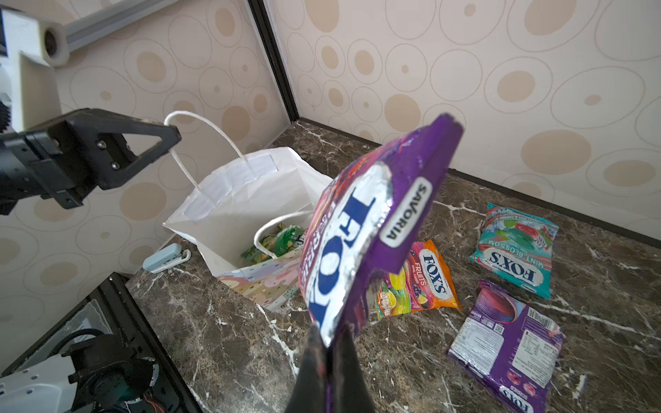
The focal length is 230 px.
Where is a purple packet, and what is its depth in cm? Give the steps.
Location: (506, 346)
Edge pixels: (486, 386), (534, 310)
Span in pixels = √((534 - 486)² + (386 - 310)²) = 90 px
Physical span ≈ 14.1 cm
Depth = focal length · physical span / span in pixels = 230 · 14.1 / 90 = 36.0 cm
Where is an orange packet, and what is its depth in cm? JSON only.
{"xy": [414, 290], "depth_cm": 43.2}
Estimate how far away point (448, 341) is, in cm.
41.0
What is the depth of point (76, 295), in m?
0.586
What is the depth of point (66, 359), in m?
0.348
